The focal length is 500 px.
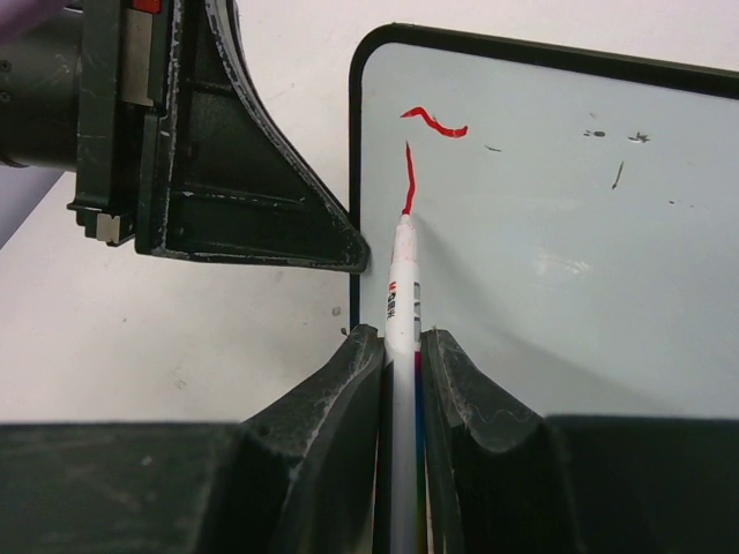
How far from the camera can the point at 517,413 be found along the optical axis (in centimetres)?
7.9

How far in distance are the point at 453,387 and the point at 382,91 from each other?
4.96 inches

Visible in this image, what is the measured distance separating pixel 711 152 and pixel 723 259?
29 mm

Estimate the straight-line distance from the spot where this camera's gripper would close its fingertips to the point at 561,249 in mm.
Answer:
59

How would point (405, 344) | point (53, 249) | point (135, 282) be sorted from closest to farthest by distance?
point (405, 344)
point (135, 282)
point (53, 249)

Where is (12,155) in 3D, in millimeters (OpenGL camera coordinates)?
(-125, 43, -185)

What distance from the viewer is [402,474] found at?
0.332ft

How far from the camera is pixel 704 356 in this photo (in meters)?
0.14

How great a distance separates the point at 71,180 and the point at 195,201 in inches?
16.32

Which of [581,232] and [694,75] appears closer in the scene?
[694,75]

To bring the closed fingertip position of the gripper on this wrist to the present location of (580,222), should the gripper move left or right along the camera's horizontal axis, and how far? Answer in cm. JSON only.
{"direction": "right", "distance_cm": 5.5}

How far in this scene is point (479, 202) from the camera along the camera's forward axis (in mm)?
172

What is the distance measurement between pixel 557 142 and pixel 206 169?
0.403ft

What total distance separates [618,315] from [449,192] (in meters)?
0.07

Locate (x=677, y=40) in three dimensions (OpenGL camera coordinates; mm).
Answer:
(219, 168, -335)

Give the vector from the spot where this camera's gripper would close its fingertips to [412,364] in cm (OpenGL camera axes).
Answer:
(0.1, -0.3, 2.7)

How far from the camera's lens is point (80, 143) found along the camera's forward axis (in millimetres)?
166

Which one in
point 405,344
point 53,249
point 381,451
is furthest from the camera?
point 53,249

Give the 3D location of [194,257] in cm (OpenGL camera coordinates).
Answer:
(-6.4, 0.7, -19.2)

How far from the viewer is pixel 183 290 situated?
40.7 centimetres

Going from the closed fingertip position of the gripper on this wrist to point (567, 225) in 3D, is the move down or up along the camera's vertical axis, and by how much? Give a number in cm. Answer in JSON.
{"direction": "up", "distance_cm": 3.4}

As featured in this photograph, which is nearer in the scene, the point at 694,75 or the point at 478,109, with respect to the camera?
the point at 694,75

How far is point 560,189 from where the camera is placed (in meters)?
0.15

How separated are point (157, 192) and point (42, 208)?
427mm

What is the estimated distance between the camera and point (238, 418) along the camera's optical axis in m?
0.34

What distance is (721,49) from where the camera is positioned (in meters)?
0.32

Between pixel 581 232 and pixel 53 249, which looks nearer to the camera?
pixel 581 232
